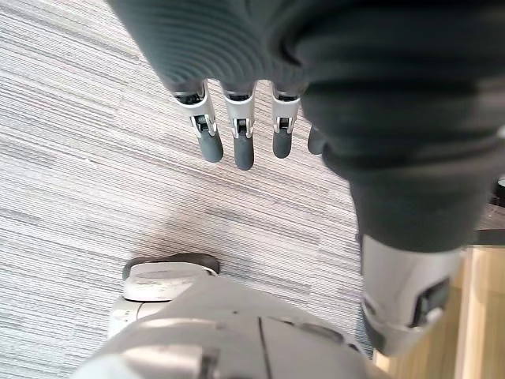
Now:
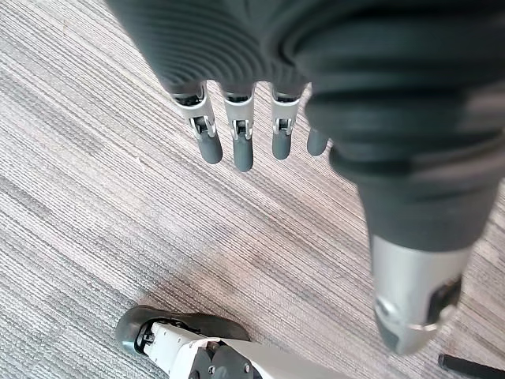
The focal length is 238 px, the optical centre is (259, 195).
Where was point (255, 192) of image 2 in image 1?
[191, 159]
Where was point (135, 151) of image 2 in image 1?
[82, 154]
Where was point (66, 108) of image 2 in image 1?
[12, 136]
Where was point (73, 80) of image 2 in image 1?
[5, 109]
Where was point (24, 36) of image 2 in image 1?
out of view
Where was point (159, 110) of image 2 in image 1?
[88, 113]
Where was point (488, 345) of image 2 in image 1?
hidden
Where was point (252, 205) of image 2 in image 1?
[191, 170]
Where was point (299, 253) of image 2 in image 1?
[237, 194]
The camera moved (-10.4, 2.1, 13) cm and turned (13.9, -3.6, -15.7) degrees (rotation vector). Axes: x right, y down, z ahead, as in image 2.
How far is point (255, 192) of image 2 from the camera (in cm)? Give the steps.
Same point in image 1: (191, 159)
Lens distortion: small
Without the rotation = (191, 159) rotated by (-13.9, 3.6, 15.7) degrees = (212, 202)
Disparity in x = 212 - 255 = -43 px
Pixels from centre = 212 - 259 = -47 px
Depth = (focal length * move right - pixels from centre * move ahead) / disparity = (238 * (-10.4) - (-47) * 13) / (-43) = (-2475.2 - (-611)) / (-43) = -1864.2 / (-43) = 43.4 cm
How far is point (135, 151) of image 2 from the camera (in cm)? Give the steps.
Same point in image 1: (82, 154)
Lens distortion: small
Without the rotation = (82, 154) rotated by (-13.9, 3.6, 15.7) degrees = (118, 171)
Disparity in y = 171 - 151 = 20 px
Pixels from centre = 171 - 195 = -24 px
Depth = (focal length * move down - pixels from centre * move ahead) / disparity = (238 * 2.1 - (-24) * 13) / 20 = (499.8 - (-312)) / 20 = 811.8 / 20 = 40.6 cm
